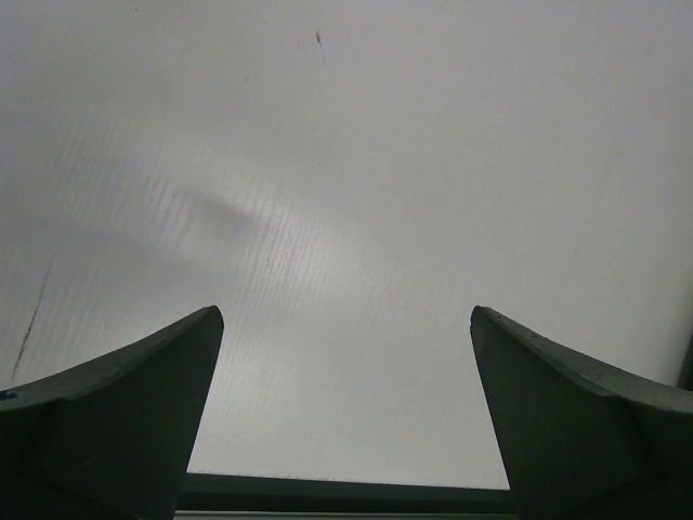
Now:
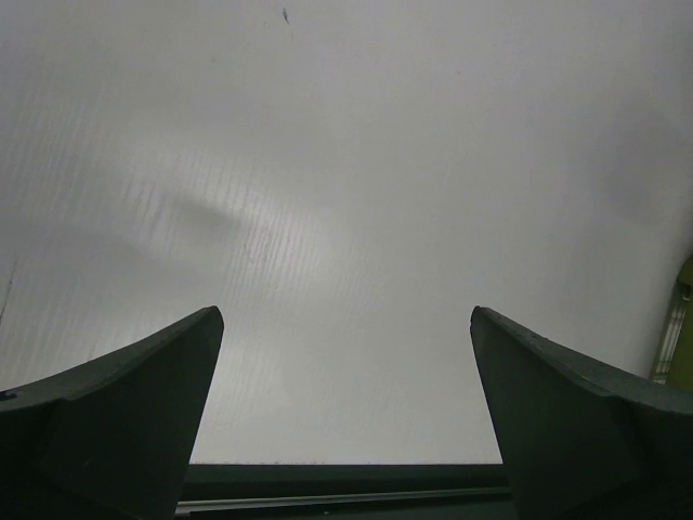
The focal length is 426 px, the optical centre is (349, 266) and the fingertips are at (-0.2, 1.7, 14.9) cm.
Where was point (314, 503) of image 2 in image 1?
[324, 519]
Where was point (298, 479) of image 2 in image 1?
[309, 494]
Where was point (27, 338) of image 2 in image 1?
[55, 341]
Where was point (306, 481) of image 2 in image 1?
[317, 497]
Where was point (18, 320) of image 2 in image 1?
[49, 323]
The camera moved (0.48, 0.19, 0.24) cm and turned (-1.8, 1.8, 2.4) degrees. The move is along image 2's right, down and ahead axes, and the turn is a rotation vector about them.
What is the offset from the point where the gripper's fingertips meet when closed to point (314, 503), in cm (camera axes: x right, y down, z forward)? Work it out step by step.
Match in image 1: (324, 519)
Lens distortion: small
Corrected for the turn = (324, 519) rotated by (1.8, -1.8, -2.4) degrees = (321, 503)
Shift in x = 321 - 314 = 7 px, too small to triangulate
Depth ~ 31.0 cm
Right of the camera ~ -2.5 cm
Down from the camera ~ 17.4 cm
Offset = (right, down, depth) - fingertips = (-2.5, 17.4, 31.0) - (-0.2, 1.7, 14.9) = (-2.3, 15.7, 16.1) cm
Between the fingers? no
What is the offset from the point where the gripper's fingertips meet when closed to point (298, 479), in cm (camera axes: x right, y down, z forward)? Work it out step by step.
Match in image 1: (309, 494)
Lens distortion: small
Corrected for the turn = (309, 494) rotated by (1.8, -1.8, -2.4) degrees = (305, 479)
Shift in x = 305 - 298 = 7 px, too small to triangulate
Depth ~ 29.8 cm
Right of the camera = (x - centre x) * depth / focal length = (298 - 349) * 29.8 / 426 = -3.6 cm
Down from the camera = (y - centre y) * depth / focal length = (479 - 266) * 29.8 / 426 = 14.9 cm
Offset = (right, down, depth) - fingertips = (-3.6, 14.9, 29.8) - (-0.2, 1.7, 14.9) = (-3.4, 13.2, 14.9) cm
Between the fingers? no
